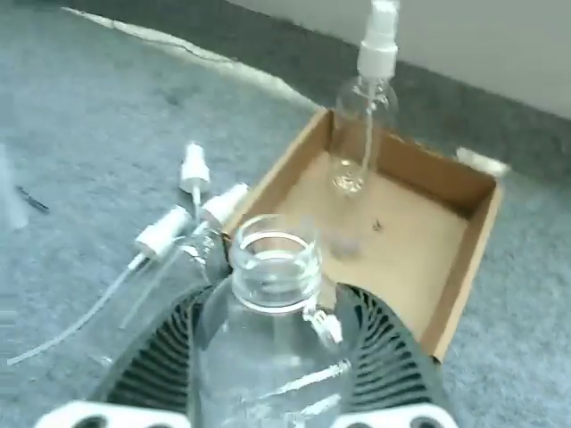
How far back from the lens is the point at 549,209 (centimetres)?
About 34.3 cm
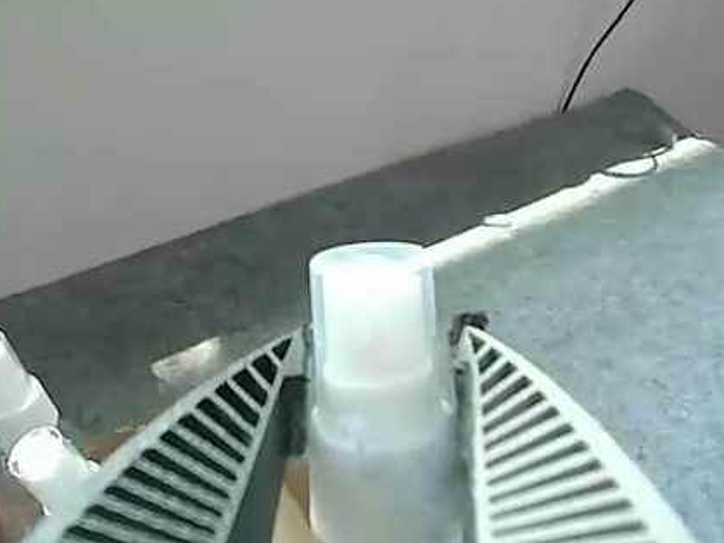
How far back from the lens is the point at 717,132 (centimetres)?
About 88.4 cm
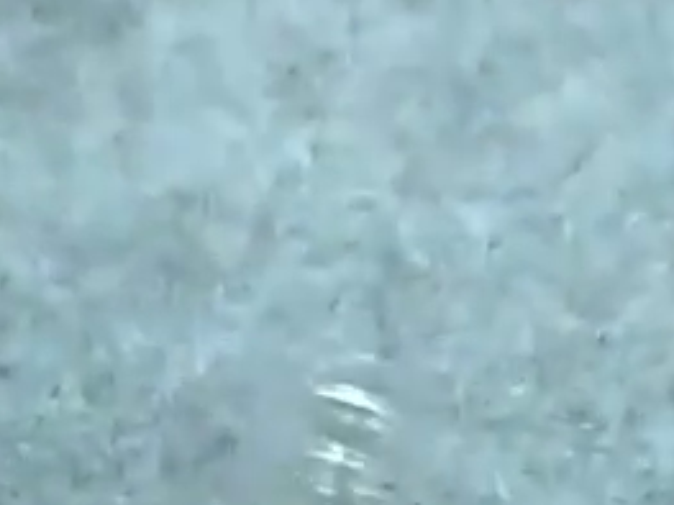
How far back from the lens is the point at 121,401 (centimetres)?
About 12.7 cm
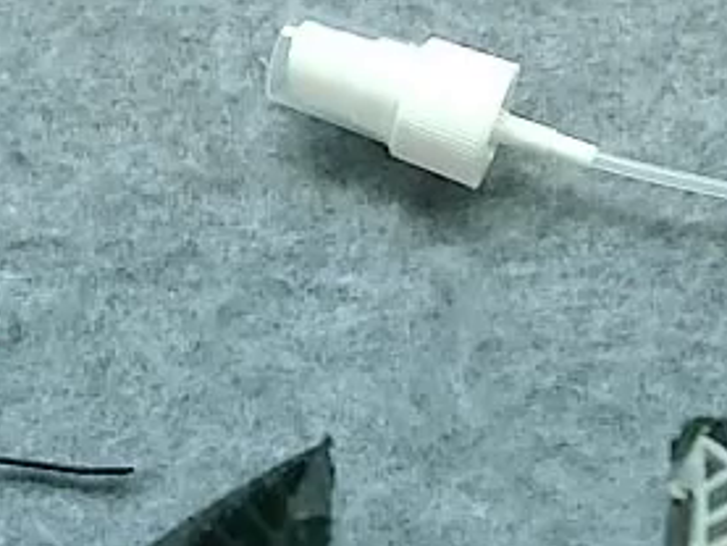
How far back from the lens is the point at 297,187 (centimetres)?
About 22.0 cm
